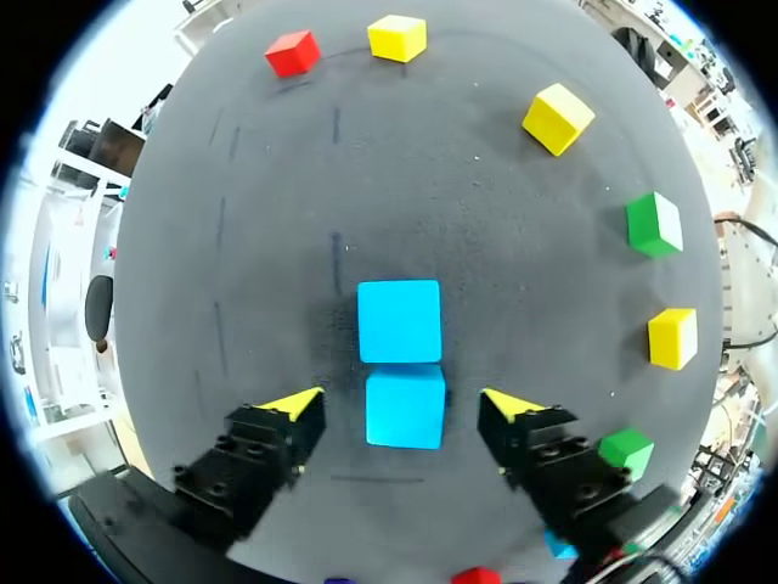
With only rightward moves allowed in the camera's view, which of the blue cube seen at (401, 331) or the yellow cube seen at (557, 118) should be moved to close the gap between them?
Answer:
The blue cube
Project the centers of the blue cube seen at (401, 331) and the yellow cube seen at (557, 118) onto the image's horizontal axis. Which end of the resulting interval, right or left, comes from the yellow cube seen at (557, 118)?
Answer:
Right
